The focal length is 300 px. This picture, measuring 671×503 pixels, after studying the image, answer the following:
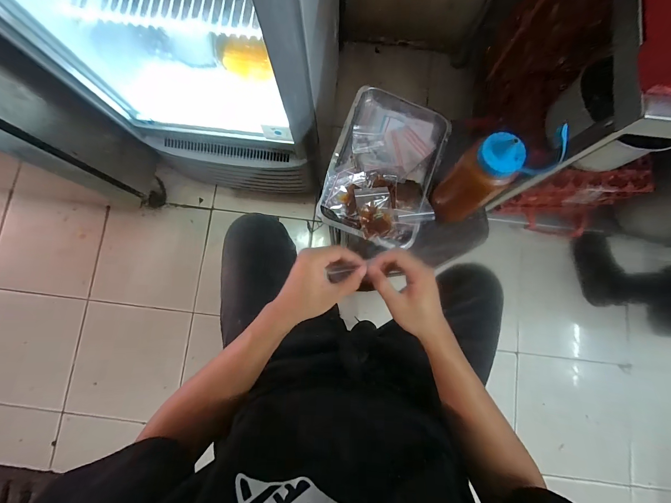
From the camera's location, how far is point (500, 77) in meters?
0.866

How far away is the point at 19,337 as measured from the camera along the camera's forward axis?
1.072 meters

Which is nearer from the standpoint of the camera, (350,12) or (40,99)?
(40,99)

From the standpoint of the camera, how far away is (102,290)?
110.9cm

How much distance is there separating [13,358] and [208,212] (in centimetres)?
85.3

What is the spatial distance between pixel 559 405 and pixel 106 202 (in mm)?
1838

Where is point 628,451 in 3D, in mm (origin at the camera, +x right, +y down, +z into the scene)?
(1011, 691, 1021)

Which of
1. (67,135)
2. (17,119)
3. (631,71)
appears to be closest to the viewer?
(631,71)

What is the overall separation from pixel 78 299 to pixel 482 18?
1715 millimetres

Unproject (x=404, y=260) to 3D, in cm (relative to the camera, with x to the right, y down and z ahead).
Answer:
(9.0, 1.2, 38.3)

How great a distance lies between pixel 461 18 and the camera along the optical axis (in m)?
1.009

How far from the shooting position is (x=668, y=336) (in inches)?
40.43

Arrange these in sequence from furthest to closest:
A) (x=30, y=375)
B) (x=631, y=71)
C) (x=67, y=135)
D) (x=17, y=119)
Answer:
(x=30, y=375), (x=67, y=135), (x=17, y=119), (x=631, y=71)

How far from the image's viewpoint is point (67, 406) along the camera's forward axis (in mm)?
1044

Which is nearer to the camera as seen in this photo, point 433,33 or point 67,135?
point 67,135

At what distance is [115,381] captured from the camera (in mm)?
1075

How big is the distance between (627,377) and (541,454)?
41.8 cm

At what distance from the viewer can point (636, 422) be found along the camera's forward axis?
1025mm

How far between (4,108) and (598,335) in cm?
181.5

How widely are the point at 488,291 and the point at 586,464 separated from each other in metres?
0.968

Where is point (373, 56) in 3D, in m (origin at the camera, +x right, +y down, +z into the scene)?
(0.152, -0.790, 1.196)

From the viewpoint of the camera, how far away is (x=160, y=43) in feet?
2.743

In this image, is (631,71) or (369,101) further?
(369,101)
